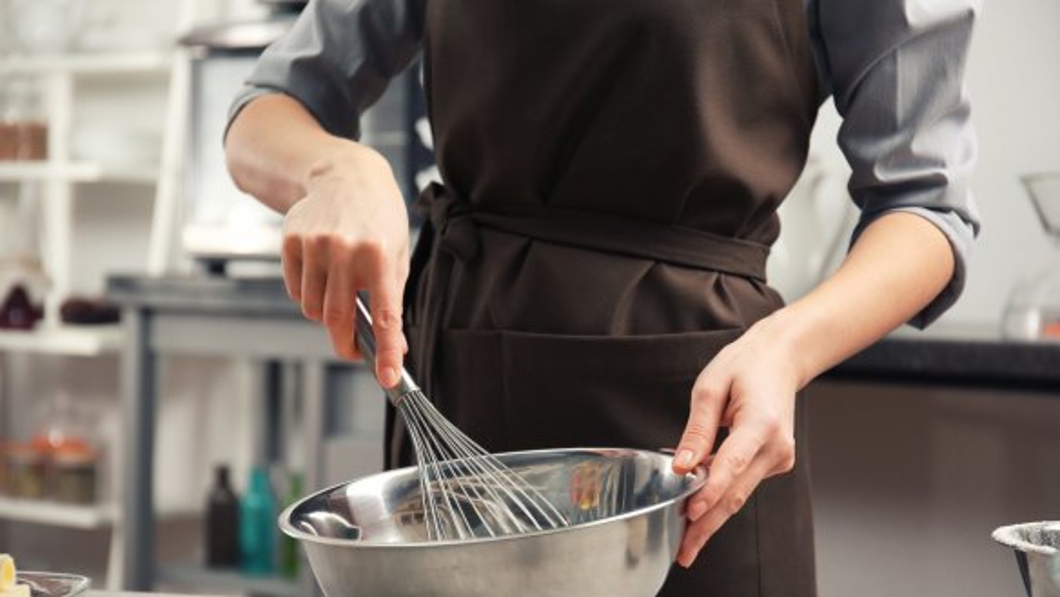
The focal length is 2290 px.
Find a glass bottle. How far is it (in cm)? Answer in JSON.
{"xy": [258, 525], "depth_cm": 410.3}
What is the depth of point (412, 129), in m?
3.71
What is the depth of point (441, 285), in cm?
209.0
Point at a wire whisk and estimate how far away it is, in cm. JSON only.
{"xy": [460, 469], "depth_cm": 176.9}
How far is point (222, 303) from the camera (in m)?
3.76
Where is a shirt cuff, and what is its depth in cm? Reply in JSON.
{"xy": [961, 256], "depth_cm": 195.4}
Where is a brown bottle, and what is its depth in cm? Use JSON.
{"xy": [222, 523], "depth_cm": 409.3}
